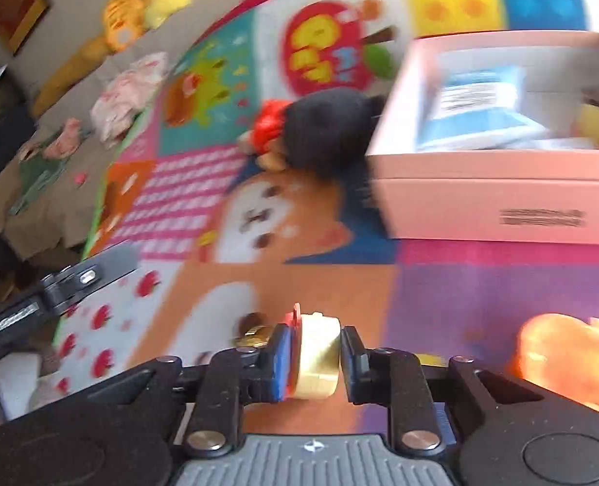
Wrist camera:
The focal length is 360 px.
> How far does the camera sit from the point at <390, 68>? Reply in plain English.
Looking through the camera, the point at <390, 68> is about 13.8 inches away.
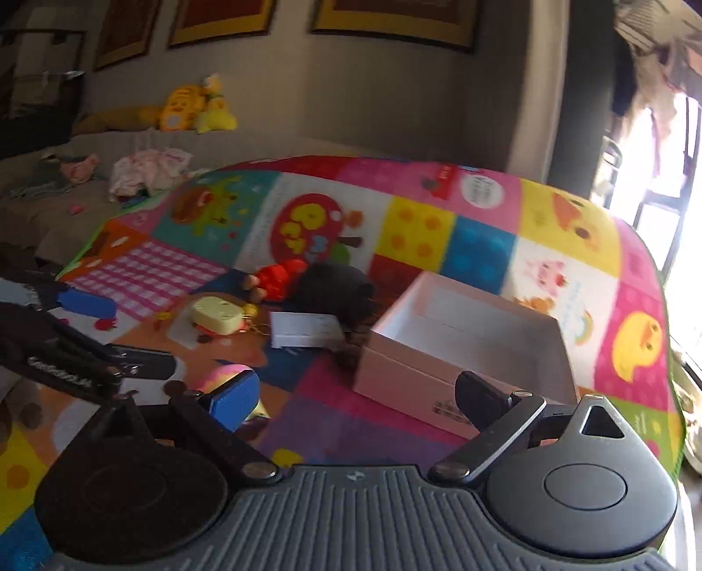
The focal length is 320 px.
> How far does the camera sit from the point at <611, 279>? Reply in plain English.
Looking through the camera, the point at <611, 279> is about 15.9 inches away.
